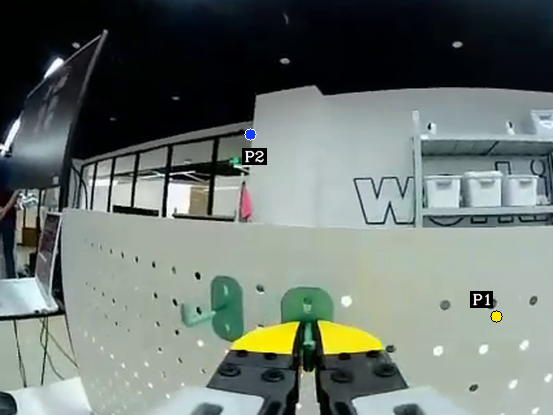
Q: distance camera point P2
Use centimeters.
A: Roughly 369.7 cm.
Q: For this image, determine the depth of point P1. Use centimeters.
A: Looks like 9.9 cm.
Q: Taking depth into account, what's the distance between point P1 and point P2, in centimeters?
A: Estimated: 378.1 cm.
